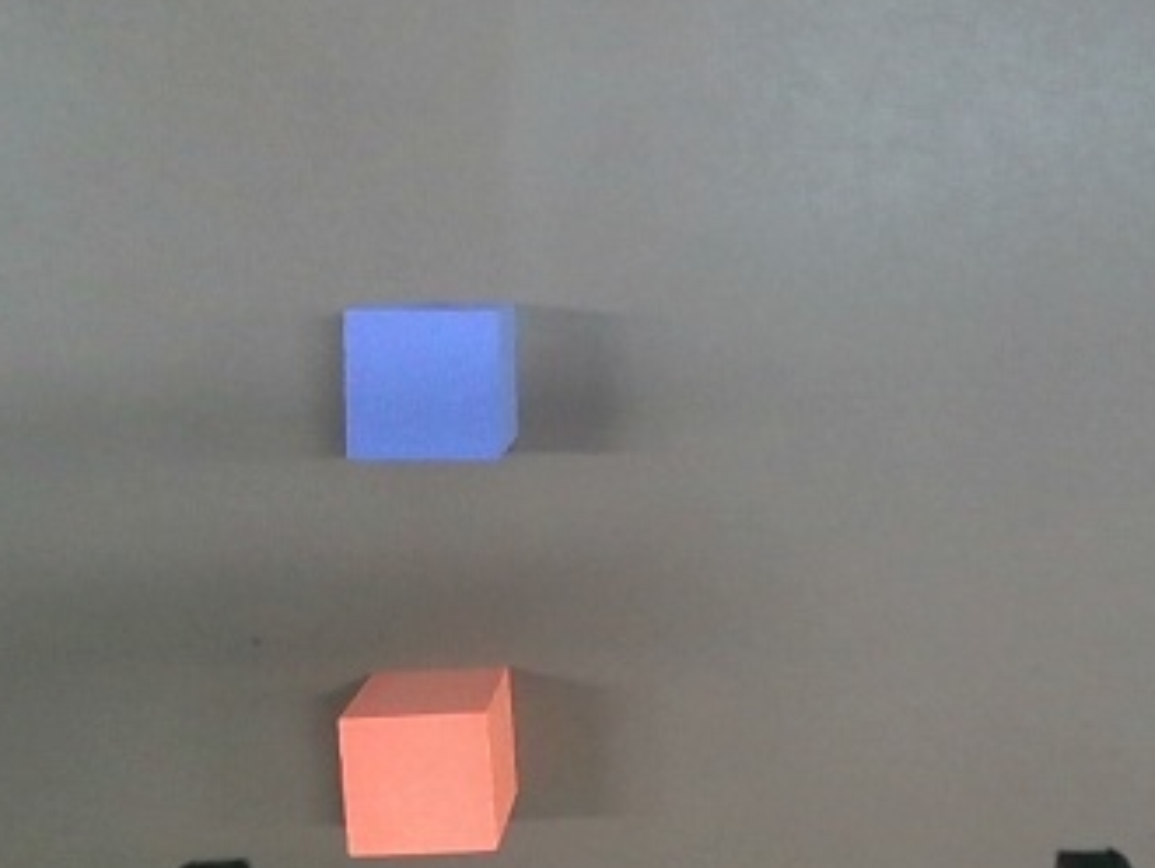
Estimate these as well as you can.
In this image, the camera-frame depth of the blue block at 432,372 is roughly 0.527 metres.
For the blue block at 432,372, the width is 0.065 metres.
